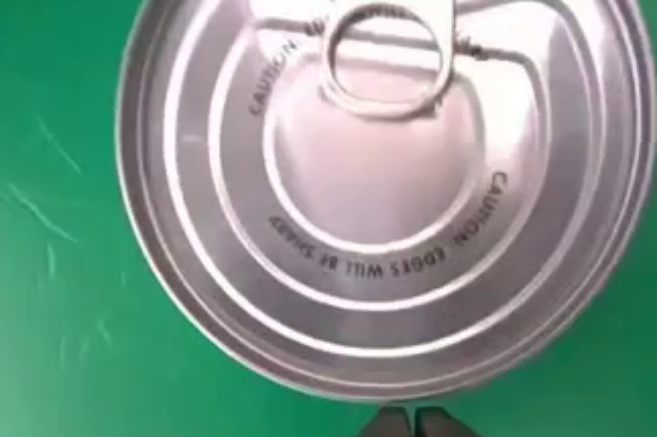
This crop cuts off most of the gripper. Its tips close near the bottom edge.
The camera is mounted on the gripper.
For a straight-on approach to the round silver-lidded tin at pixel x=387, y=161, what lateral and vertical repositioning does the gripper need first (centimeters)? Leave out the unit. Use signs: + is right and down. -> -0.4, -4.2
If the gripper moves 1 centimetre in the direction it points, is it still short of the round silver-lidded tin, or not? Write 1 for yes and 0 for no. -> 1
